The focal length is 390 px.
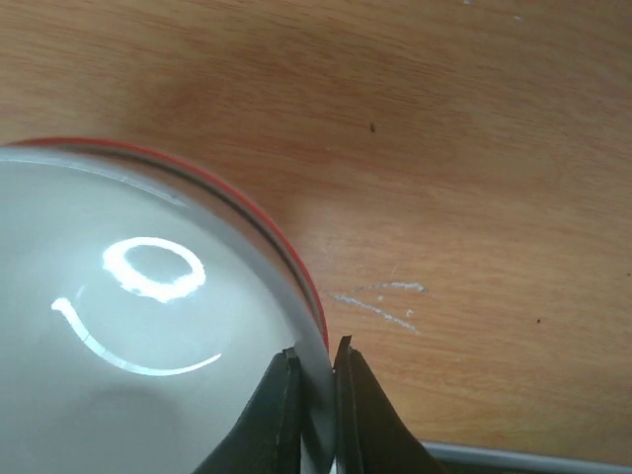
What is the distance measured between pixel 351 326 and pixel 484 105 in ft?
0.347

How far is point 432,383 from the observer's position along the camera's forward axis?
19.0 centimetres

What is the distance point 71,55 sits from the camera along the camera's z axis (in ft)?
0.420

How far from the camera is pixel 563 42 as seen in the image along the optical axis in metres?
0.138

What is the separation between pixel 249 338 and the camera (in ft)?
0.413

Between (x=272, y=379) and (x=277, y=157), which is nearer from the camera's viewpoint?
(x=272, y=379)

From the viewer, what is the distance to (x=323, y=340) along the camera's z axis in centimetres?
8.2

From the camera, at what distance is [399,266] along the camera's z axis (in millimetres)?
165

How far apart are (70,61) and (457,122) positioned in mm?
138

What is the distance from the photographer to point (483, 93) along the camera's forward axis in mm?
142

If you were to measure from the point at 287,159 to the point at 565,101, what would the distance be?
0.108 m

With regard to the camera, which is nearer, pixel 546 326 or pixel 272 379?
pixel 272 379

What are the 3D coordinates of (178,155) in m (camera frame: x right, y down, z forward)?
(-0.049, -0.029, 0.142)

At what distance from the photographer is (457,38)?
135mm

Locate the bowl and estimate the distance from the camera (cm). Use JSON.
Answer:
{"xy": [149, 326], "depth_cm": 12.9}

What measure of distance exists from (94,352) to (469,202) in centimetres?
14.9

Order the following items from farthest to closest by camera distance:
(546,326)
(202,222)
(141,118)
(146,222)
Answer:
(546,326), (141,118), (146,222), (202,222)

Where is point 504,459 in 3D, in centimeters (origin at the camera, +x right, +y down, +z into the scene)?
(10.6, 12.5, 21.4)
